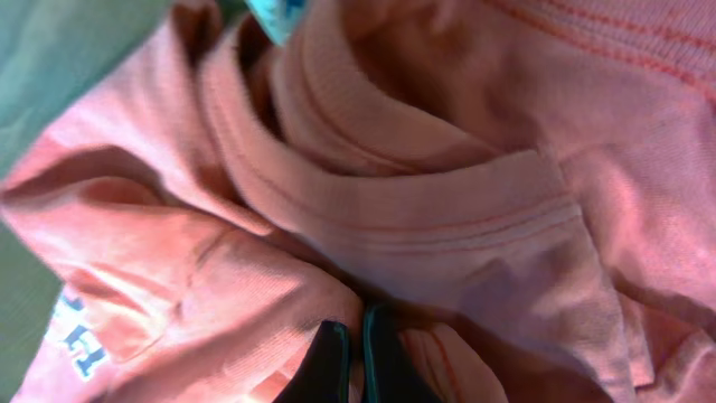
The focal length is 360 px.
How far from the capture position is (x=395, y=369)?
0.209 feet

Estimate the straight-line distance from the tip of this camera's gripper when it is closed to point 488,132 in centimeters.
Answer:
6.8

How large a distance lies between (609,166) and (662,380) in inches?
2.64

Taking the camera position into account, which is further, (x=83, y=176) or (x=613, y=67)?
(x=83, y=176)

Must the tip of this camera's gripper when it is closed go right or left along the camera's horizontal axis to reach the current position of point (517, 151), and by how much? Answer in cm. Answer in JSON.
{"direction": "right", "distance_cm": 4.7}

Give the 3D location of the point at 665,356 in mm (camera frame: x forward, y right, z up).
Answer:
(108, 93, -47)

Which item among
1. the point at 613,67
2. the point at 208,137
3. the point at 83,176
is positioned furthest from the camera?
the point at 83,176

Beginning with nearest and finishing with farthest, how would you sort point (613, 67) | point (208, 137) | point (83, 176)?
1. point (613, 67)
2. point (208, 137)
3. point (83, 176)

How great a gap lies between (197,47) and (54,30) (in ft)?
0.293

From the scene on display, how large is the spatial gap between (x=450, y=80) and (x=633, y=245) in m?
0.071

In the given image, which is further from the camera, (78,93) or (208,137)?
(78,93)

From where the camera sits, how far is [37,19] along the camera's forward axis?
0.161 meters

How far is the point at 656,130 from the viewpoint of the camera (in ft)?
0.302

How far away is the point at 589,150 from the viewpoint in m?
0.099

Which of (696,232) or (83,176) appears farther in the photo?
(83,176)

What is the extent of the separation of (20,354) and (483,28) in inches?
16.78

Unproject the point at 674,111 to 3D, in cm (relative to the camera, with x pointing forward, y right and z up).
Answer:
(8.9, 7.9, 2.2)

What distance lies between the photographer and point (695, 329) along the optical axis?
0.346 ft

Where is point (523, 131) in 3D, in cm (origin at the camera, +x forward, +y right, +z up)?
(10.2, 4.8, 1.9)

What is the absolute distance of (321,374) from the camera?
6.2 cm

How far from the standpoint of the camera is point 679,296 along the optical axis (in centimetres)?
10.4

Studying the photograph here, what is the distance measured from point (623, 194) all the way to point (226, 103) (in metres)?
0.119

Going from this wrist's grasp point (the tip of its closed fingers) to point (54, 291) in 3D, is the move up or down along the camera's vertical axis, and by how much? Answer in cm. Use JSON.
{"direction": "down", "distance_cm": 2.8}

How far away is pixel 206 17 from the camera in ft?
0.410

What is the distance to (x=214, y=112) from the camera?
0.389 feet

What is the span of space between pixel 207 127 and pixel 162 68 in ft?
0.085

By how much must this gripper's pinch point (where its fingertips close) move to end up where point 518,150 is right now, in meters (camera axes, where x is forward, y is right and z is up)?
(0.009, 0.047, 0.049)
